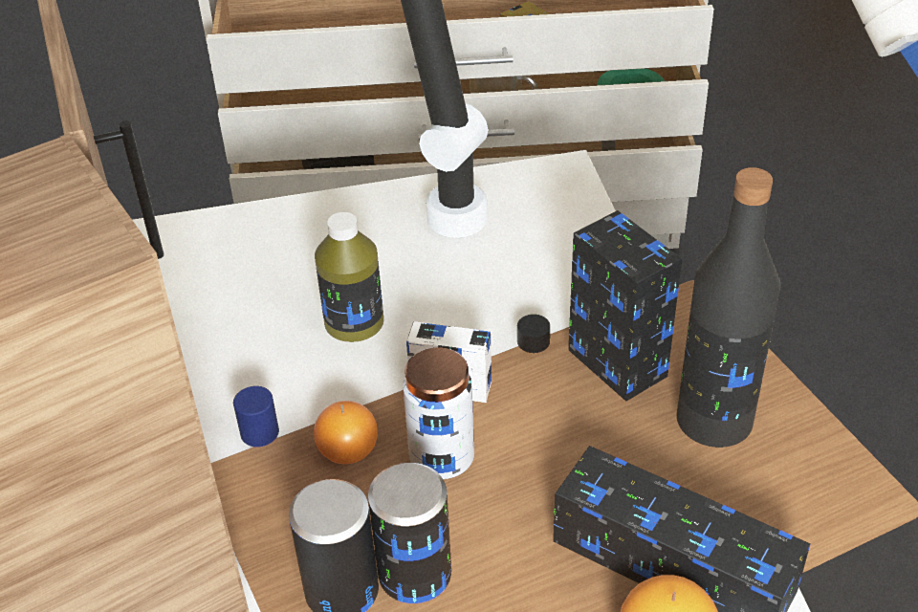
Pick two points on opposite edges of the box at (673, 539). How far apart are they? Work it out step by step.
True size ≈ 21.6 cm
Opposite edges: (559, 489), (795, 594)
Size in the image = √((795 - 559)² + (594 - 489)²) = 258 px
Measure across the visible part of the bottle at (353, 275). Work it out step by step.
True size ≈ 6.3 cm
Opposite edges: (318, 280), (378, 273)
Size in the image = √((378 - 318)² + (280 - 273)²) = 60 px
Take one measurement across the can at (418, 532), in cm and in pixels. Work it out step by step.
True size ≈ 6.4 cm
Opposite edges: (373, 535), (449, 531)
Size in the image = √((449 - 373)² + (535 - 531)²) = 76 px
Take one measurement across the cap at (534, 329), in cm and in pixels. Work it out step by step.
True size ≈ 4.0 cm
Opposite edges: (534, 315), (534, 352)
Size in the image = 352 - 315 = 37 px
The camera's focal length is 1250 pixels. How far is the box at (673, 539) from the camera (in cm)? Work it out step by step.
Depth = focal length × true size / size in the image = 1250 × 21.6 / 258 = 104.7 cm
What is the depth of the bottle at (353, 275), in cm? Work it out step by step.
Depth = focal length × true size / size in the image = 1250 × 6.3 / 60 = 131.2 cm
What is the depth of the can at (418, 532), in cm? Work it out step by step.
Depth = focal length × true size / size in the image = 1250 × 6.4 / 76 = 105.3 cm
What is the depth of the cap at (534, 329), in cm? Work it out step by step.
Depth = focal length × true size / size in the image = 1250 × 4.0 / 37 = 135.1 cm
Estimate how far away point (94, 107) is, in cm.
288.7
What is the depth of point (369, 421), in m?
1.20
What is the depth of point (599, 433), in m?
1.24
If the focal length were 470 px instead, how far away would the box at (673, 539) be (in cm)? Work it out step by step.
Depth = focal length × true size / size in the image = 470 × 21.6 / 258 = 39.3 cm
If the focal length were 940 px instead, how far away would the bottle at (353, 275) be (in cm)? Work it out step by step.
Depth = focal length × true size / size in the image = 940 × 6.3 / 60 = 98.7 cm
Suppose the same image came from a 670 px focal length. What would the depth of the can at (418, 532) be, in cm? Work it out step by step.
Depth = focal length × true size / size in the image = 670 × 6.4 / 76 = 56.4 cm
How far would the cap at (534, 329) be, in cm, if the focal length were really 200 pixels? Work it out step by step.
Depth = focal length × true size / size in the image = 200 × 4.0 / 37 = 21.6 cm
